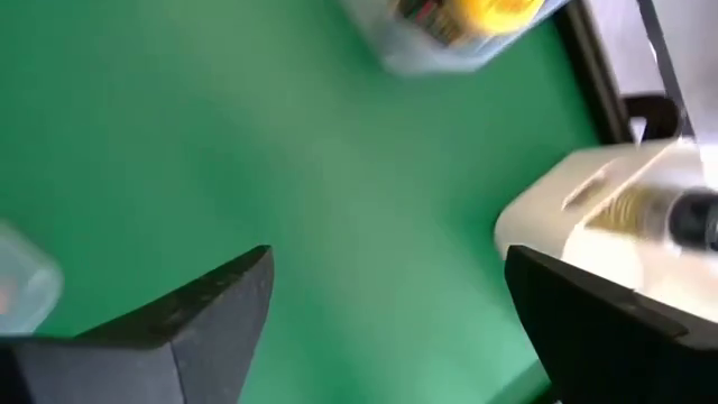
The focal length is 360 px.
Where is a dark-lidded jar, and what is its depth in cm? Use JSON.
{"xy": [696, 213], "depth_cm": 25.0}
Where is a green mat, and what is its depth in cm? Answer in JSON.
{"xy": [387, 327], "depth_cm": 30.4}
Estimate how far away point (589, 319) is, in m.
0.08
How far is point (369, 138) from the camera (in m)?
0.28
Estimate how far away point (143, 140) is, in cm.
23.3
